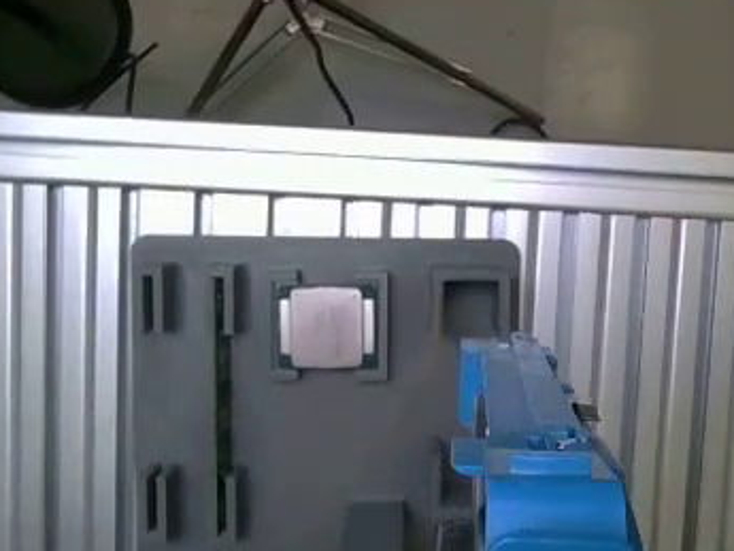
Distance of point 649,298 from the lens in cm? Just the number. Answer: 46
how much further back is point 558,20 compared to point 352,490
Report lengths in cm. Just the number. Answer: 79
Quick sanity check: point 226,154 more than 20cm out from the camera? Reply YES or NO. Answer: YES
